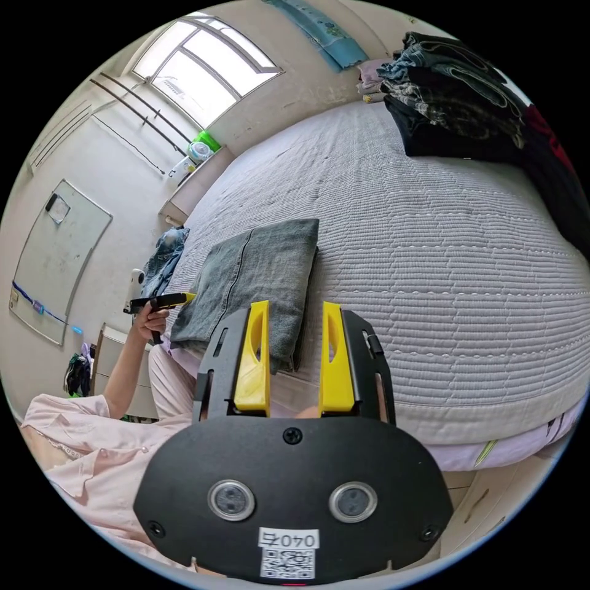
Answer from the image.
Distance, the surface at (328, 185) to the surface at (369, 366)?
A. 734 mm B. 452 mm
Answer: B
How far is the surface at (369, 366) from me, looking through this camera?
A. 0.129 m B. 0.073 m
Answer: B
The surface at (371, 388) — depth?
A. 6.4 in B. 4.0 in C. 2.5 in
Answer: C
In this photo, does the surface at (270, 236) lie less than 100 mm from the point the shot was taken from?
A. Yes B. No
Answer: B
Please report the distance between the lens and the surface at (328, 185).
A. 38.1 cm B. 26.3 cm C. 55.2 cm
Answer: A
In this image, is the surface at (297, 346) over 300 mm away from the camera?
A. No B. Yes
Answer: A
